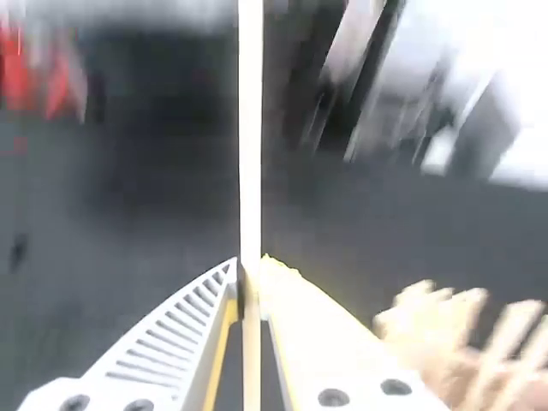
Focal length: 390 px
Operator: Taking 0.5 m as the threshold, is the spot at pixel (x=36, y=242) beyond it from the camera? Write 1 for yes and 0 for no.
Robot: 0
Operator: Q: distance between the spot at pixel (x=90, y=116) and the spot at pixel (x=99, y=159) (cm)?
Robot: 7.2 cm
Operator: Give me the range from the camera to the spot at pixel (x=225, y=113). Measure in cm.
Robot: 48.5 cm
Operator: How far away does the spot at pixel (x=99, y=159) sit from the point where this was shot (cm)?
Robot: 41.8 cm
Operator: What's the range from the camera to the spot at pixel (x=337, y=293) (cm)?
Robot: 35.3 cm
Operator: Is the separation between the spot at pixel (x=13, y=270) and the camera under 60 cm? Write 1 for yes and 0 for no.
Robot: 1
